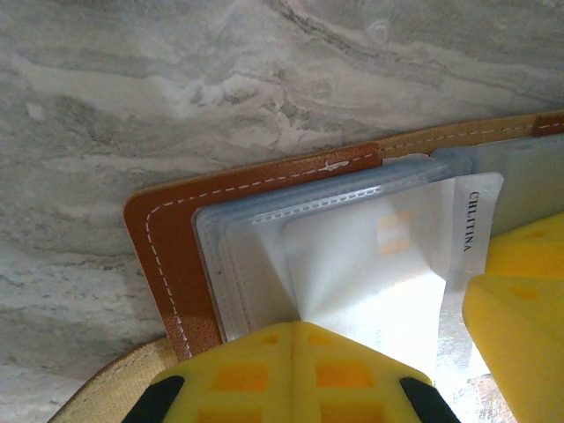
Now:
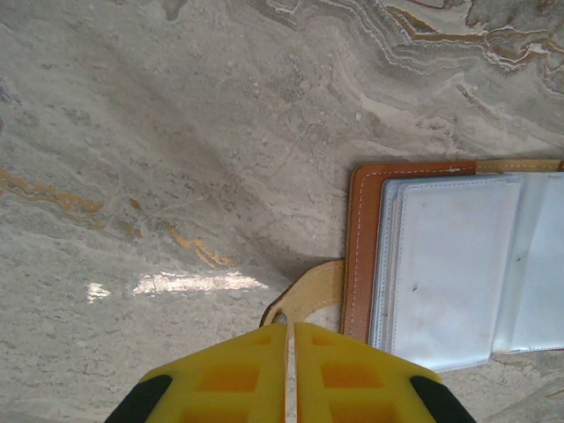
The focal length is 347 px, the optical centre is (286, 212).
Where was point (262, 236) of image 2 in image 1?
out of view
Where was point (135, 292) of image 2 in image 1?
out of view
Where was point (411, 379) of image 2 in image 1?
on the gripper
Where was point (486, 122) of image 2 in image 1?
[351, 68]
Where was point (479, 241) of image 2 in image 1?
[364, 285]
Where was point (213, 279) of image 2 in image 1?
out of view
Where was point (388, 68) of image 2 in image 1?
out of view
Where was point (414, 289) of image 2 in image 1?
hidden
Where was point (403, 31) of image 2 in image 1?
out of view
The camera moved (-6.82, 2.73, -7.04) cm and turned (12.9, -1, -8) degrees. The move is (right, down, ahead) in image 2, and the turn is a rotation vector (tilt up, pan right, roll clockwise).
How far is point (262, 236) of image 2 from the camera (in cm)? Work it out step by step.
In image 1: out of view, so can't triangulate
Depth by eye ≈ 13.8 cm
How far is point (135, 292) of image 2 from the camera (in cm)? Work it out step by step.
In image 1: out of view, so can't triangulate
Depth by eye ≈ 13.2 cm
